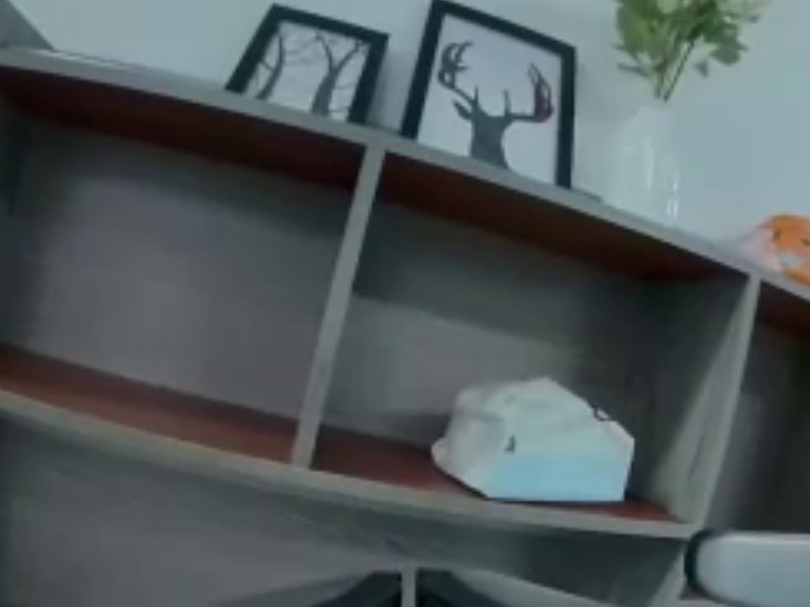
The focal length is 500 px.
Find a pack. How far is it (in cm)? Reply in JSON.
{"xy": [536, 442], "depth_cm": 34.2}
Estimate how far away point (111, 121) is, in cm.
34.1
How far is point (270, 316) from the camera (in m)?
0.414
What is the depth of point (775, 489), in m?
0.526
